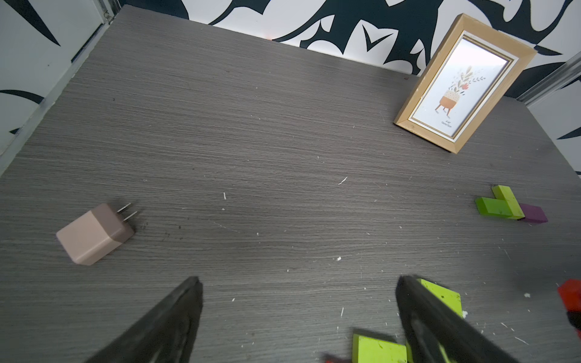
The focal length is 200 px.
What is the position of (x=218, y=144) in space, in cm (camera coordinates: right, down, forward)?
(-11.9, -4.3, 31.3)

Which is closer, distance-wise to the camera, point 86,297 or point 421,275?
point 86,297

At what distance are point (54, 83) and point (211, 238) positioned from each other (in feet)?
1.311

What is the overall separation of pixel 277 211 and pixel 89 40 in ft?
1.700

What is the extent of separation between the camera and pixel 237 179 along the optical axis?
11.52 inches

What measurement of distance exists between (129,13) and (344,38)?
0.463 m

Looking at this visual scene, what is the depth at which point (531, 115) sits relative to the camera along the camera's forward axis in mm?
607

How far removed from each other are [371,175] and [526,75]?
637 mm

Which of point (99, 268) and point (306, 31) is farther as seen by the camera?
point (306, 31)

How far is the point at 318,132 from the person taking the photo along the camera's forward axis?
37.2 centimetres

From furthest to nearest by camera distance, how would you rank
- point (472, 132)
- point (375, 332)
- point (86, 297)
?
point (472, 132), point (375, 332), point (86, 297)

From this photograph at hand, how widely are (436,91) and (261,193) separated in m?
0.370

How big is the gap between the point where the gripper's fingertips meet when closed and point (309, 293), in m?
0.173

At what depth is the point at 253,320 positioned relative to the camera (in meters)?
0.221

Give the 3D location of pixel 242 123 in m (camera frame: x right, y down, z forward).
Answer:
(-0.091, -0.081, 0.343)

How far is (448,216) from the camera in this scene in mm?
349

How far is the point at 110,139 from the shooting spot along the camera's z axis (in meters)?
0.278

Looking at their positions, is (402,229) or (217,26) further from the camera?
(217,26)

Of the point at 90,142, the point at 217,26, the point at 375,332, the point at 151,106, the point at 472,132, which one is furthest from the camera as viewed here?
the point at 217,26

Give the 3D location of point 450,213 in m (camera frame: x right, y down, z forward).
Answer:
(0.267, 0.064, 0.353)

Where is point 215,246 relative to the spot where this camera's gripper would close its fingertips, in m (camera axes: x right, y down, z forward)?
(-0.098, 0.032, 0.150)

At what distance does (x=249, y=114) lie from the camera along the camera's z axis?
0.356 metres

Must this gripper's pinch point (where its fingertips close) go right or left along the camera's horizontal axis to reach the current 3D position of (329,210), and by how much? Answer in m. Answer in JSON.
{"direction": "right", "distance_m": 0.050}

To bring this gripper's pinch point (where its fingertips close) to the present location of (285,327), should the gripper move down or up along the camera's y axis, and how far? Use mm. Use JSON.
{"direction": "down", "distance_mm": 108}

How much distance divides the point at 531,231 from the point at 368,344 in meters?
0.402

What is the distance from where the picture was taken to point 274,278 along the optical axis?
0.244 m

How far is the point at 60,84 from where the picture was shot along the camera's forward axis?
0.353 meters
